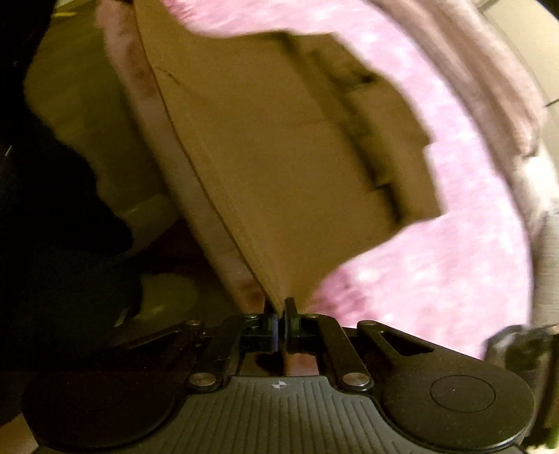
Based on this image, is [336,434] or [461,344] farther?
[461,344]

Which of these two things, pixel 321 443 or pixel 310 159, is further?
pixel 310 159

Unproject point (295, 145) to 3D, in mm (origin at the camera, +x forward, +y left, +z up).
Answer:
(283, -21, 107)

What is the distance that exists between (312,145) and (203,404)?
11.56 inches

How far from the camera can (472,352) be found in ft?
1.225

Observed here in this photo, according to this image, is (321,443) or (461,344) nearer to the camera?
(321,443)

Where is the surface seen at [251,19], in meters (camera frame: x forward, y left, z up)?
(0.347, 0.047, 0.404)

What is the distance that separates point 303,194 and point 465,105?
75.0 cm

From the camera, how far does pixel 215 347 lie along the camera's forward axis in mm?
72

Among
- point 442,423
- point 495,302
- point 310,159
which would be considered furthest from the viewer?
point 495,302

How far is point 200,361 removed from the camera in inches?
2.52

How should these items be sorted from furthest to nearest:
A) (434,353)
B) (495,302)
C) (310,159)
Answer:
(495,302) > (310,159) > (434,353)

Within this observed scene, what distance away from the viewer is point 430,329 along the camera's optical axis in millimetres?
341

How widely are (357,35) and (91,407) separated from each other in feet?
2.274

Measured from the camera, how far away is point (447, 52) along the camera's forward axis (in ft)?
1.713

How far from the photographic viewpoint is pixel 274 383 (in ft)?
0.188

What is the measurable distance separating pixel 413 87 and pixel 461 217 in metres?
0.320

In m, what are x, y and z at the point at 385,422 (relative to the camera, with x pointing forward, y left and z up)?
(0.041, -0.023, -0.038)

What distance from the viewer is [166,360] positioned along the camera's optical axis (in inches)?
2.44

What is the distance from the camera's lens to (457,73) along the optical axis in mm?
545

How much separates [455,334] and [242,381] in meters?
0.464

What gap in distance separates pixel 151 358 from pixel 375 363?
0.064 m

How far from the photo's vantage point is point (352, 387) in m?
0.054
